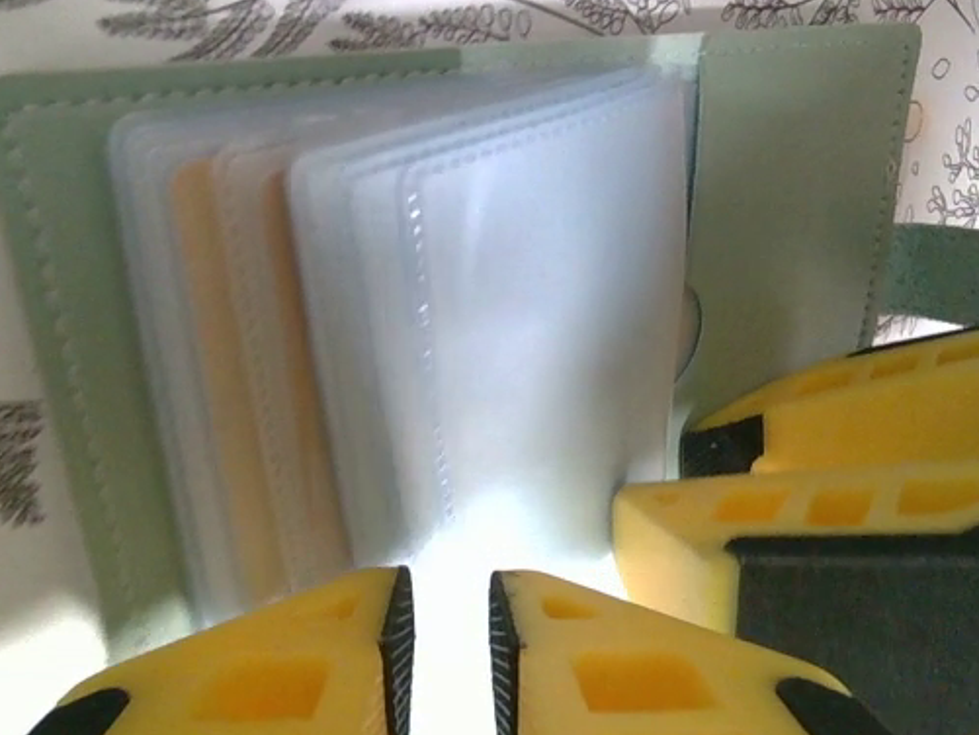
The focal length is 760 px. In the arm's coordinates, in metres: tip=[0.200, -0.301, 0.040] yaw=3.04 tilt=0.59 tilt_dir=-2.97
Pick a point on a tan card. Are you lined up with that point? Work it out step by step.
Tan card: pixel (227, 382)
Spot straight below the gripper: (395, 546)
Offset right in the picture ≈ -0.019 m
Offset up in the picture ≈ 0.025 m
Picture right, in the arm's axes = (cos(yaw), sin(yaw)) = (cos(3.04), sin(3.04)) = (-0.995, 0.101)
Picture up, in the arm's axes = (-sin(yaw), cos(yaw)) = (-0.101, -0.995)
Move = offset right × picture right + offset up × picture up = -0.019 × (-0.995, 0.101) + 0.025 × (-0.101, -0.995) = (0.016, -0.027) m
New position = tip + move = (0.200, -0.301) + (0.016, -0.027) = (0.216, -0.328) m
Distance to move = √(0.016² + (-0.027)²) = 0.031 m
Lined up (within 0.02 m)? 0.031 ≥ 0.02, so no
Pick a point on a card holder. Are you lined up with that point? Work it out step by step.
Card holder: pixel (32, 303)
Spot straight below the gripper: (395, 546)
Offset right in the picture ≈ -0.039 m
Offset up in the picture ≈ 0.037 m
Picture right, in the arm's axes = (cos(yaw), sin(yaw)) = (cos(3.04), sin(3.04)) = (-0.995, 0.101)
Picture up, in the arm's axes = (-sin(yaw), cos(yaw)) = (-0.101, -0.995)
Move = offset right × picture right + offset up × picture up = -0.039 × (-0.995, 0.101) + 0.037 × (-0.101, -0.995) = (0.035, -0.041) m
New position = tip + move = (0.200, -0.301) + (0.035, -0.041) = (0.235, -0.342) m
Distance to move = √(0.035² + (-0.041)²) = 0.054 m
Lined up (within 0.02 m)? 0.054 ≥ 0.02, so no
